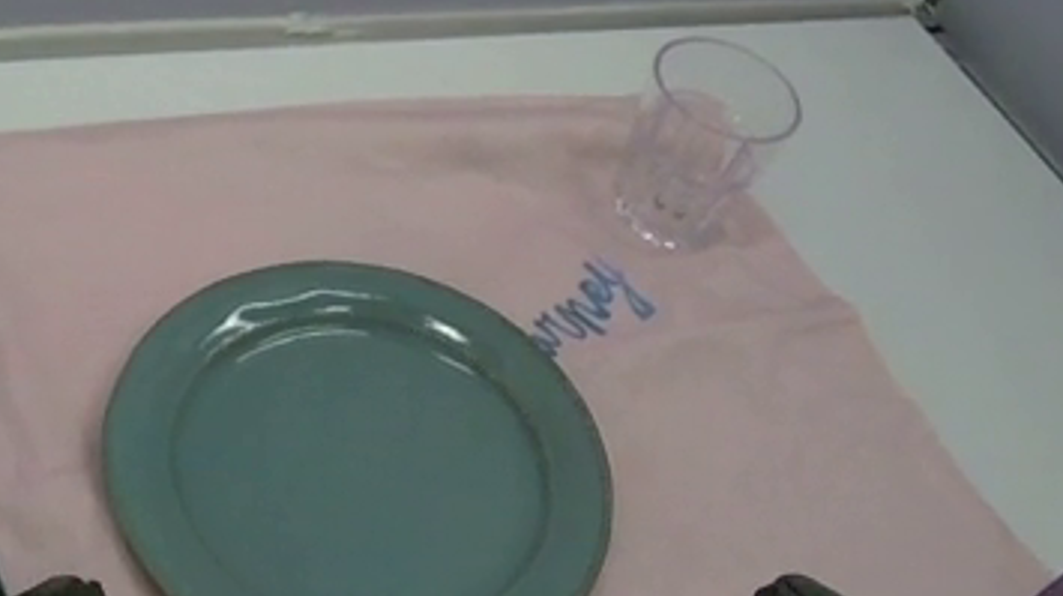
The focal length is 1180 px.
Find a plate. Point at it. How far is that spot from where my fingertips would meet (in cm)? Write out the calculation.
Where the fingertips would meet: at (429, 591), depth ≈ 14.9 cm
Plate: at (357, 471), depth ≈ 51.0 cm
Forward = object depth - fingertip depth = 51.0 - 14.9 = 36.1 cm
Right of the fingertips ≈ -4.5 cm
Down from the fingertips ≈ -1.3 cm
Distance = √(forward² + right² + down²) = √(36.1² + (-4.5)² + (-1.3)²) = 36.4 cm
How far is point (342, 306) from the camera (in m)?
0.553
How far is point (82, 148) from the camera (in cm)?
58.0
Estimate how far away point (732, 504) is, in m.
0.564
